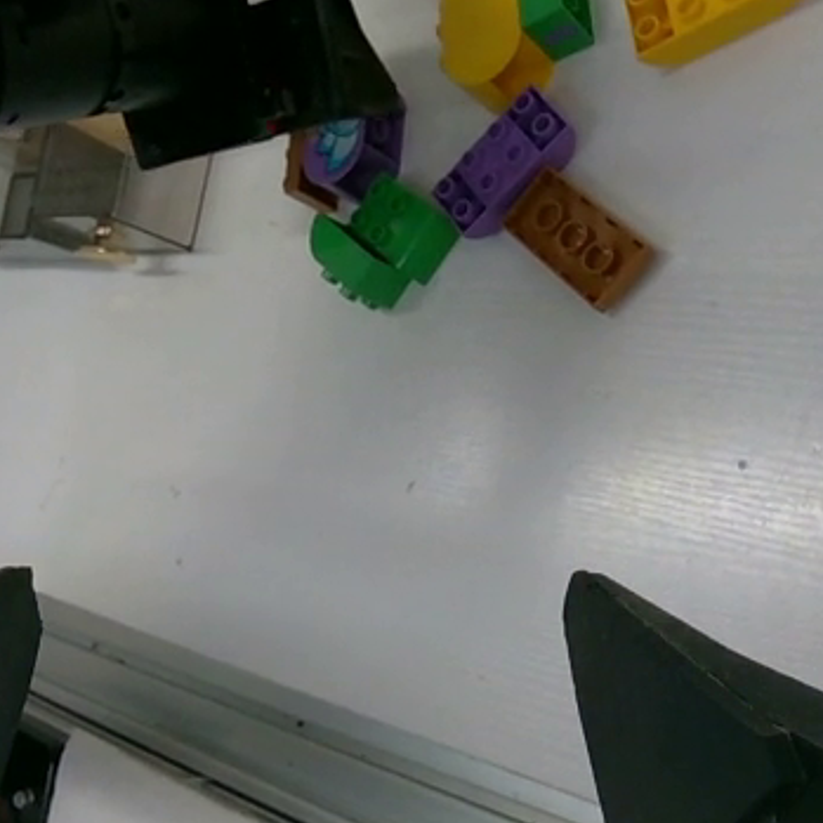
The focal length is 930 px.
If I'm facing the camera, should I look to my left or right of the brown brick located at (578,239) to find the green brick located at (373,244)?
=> Right.
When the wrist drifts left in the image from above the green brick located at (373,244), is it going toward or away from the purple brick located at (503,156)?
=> Away from.
